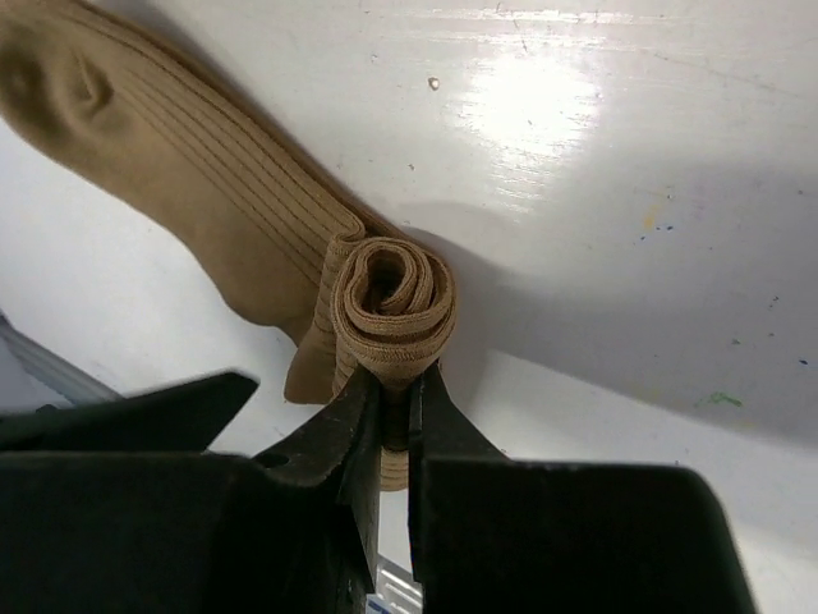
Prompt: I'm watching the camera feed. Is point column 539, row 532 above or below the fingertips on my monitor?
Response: Below.

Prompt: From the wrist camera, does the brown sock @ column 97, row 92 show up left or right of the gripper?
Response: Left.

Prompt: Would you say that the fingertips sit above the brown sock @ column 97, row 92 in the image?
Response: No.

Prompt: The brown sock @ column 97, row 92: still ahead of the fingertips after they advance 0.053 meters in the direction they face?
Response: Yes.

